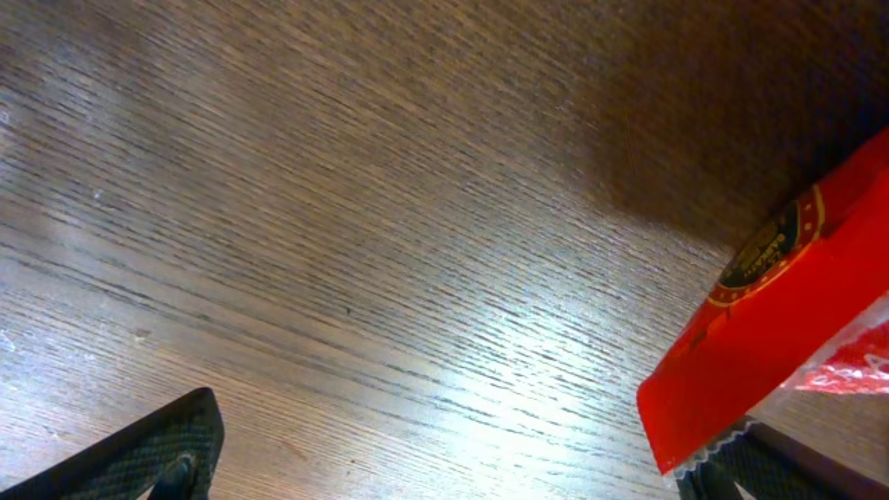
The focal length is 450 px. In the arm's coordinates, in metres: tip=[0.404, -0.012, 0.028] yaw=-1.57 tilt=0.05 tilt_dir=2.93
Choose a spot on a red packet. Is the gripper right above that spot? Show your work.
Red packet: at (788, 325)
Spot straight below the gripper: (444, 304)
Gap right in the image ≈ 0.056 m
Gap up in the image ≈ 0.030 m (measured parallel to the ground, though from here the point appears below the landing spot)
Image right, in the arm's axes = (cos(yaw), sin(yaw)) = (cos(-1.57), sin(-1.57)) = (0.001, -1.000)
Image up, in the arm's axes = (-sin(yaw), cos(yaw)) = (1.000, 0.001)
Move = gap right * image right + gap up * image up = 0.056 * (0.001, -1.000) + 0.030 * (1.000, 0.001) = (0.030, -0.056) m
Target = tip + move = (0.404, -0.012) + (0.030, -0.056) = (0.434, -0.068) m
Distance to move = sqrt(0.030^2 + (-0.056)^2) = 0.064 m
Lined up (within 0.02 m)? 0.064 >= 0.02, so no
